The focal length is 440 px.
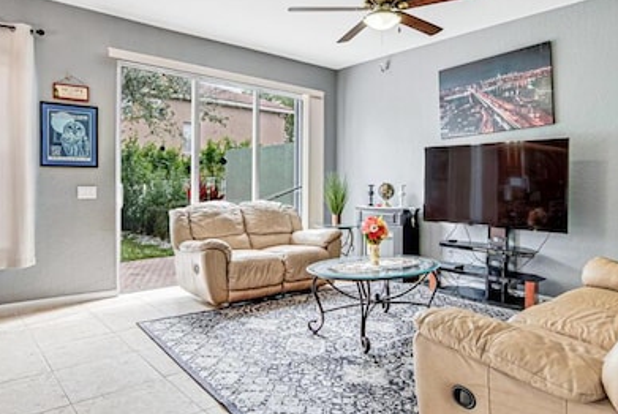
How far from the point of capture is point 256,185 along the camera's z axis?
5424 mm

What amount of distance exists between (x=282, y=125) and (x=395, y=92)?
1500 mm

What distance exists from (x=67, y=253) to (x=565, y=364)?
3.95 metres

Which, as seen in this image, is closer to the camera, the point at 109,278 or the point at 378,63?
the point at 109,278

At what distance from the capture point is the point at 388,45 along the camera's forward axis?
5024mm

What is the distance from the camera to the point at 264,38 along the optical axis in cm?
479

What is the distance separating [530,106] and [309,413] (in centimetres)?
349

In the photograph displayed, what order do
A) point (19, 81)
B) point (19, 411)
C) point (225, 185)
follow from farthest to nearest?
point (225, 185)
point (19, 81)
point (19, 411)

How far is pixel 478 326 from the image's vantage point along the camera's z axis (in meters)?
1.54

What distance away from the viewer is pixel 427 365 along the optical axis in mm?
1628

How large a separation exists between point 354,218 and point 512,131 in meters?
2.30

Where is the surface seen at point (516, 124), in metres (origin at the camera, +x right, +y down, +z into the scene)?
(1.97, -0.80, 4.25)

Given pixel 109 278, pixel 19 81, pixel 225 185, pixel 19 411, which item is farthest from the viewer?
pixel 225 185

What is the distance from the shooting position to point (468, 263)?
4.62 m

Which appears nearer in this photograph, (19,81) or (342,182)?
(19,81)

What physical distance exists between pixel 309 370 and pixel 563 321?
136cm

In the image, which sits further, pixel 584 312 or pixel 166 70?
pixel 166 70

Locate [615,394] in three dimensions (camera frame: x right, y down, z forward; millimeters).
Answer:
(820, 502, 1213)

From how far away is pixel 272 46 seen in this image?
5.08 meters

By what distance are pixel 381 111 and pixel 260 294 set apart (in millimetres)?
2894

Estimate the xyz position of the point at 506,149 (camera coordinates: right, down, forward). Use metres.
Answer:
(1.77, -0.52, 4.01)

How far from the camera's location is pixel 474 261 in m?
4.62

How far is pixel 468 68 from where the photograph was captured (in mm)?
4543
